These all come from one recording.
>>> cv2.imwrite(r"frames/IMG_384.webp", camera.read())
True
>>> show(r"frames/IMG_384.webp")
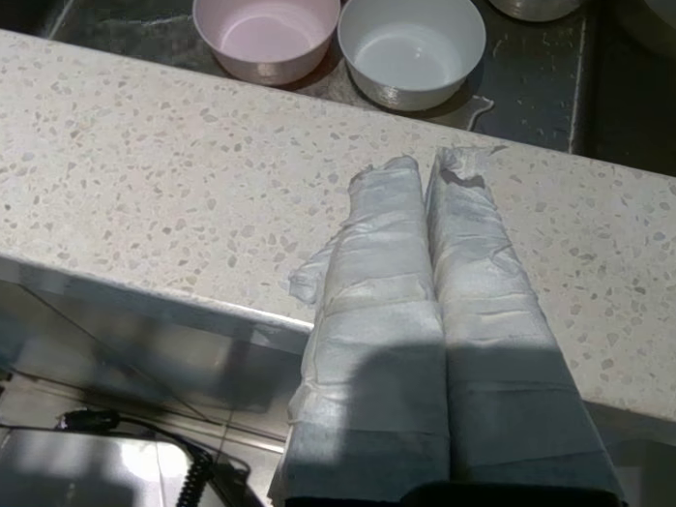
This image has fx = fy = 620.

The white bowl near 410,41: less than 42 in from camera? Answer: yes
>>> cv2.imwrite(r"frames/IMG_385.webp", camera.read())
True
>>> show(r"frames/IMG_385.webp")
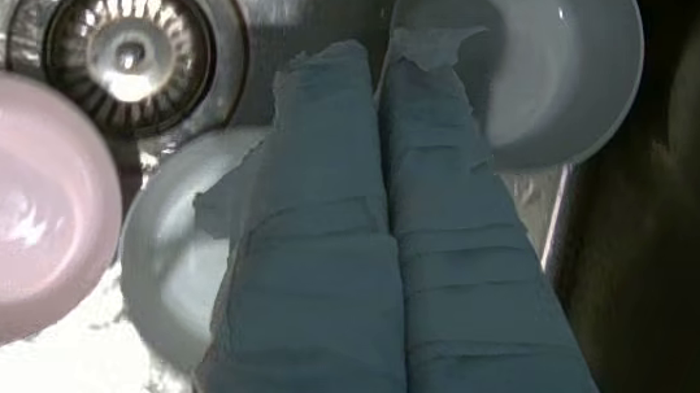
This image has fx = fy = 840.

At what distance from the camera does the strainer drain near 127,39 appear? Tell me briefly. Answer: About 16.1 in.
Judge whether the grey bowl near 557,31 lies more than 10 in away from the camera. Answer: yes
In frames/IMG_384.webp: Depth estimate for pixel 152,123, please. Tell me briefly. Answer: It's roughly 10.4 in from the lens.
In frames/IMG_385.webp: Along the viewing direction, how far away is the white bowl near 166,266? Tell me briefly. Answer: It's about 16.1 in away.
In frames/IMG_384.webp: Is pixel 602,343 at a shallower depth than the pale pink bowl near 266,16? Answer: yes
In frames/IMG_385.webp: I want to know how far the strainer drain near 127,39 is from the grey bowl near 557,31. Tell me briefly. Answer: Close to 8.6 in.
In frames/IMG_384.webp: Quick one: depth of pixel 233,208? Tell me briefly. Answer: 9.8 in, roughly.
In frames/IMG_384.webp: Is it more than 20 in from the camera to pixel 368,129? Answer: no
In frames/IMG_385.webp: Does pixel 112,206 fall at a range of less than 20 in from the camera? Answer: yes
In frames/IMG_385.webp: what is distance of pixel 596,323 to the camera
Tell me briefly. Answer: Its depth is about 16.3 in.
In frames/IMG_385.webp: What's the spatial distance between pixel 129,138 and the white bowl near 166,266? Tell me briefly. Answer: Best guess: 2.6 in.
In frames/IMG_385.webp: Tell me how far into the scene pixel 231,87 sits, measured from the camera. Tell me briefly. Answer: Estimated at 16.5 in.
